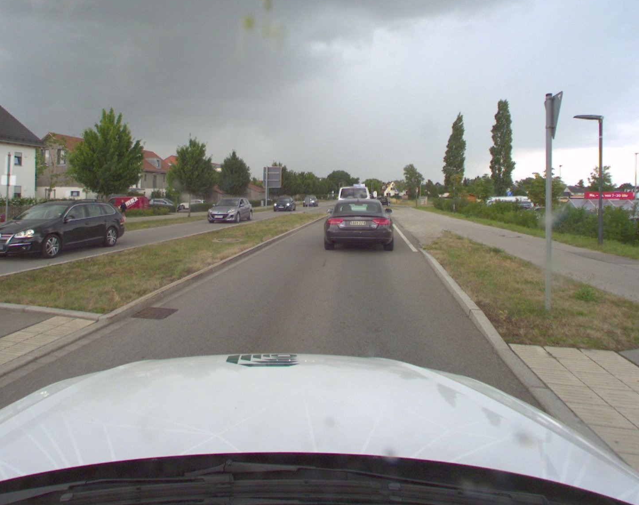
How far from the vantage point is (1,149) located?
102 feet

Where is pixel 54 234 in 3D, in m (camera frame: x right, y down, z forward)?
(-6.74, -0.40, 10.10)

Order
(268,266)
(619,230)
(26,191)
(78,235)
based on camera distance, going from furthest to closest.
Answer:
1. (26,191)
2. (619,230)
3. (78,235)
4. (268,266)

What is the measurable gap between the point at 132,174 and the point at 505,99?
67.1 metres

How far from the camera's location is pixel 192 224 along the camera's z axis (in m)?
22.9

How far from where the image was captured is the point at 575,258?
11683 millimetres

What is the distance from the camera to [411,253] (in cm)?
1146

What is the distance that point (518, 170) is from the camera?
73465 millimetres

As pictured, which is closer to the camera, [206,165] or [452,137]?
[206,165]

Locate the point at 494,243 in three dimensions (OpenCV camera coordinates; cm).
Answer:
(526, -35, 1440)

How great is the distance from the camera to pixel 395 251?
38.7 ft

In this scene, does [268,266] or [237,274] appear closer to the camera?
[237,274]

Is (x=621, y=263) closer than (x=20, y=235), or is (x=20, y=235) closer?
(x=20, y=235)

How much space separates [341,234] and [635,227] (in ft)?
56.9

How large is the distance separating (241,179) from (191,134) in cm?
1163

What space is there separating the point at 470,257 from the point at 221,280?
5790mm

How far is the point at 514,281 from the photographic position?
7.68 metres

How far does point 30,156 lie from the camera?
112ft

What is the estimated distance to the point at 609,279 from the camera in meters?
8.51

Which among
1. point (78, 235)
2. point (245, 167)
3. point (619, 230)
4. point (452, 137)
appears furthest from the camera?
point (452, 137)

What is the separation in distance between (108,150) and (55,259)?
15192 millimetres

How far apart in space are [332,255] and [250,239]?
3687mm

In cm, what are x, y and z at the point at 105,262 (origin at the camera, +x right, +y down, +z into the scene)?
(-466, 24, 886)
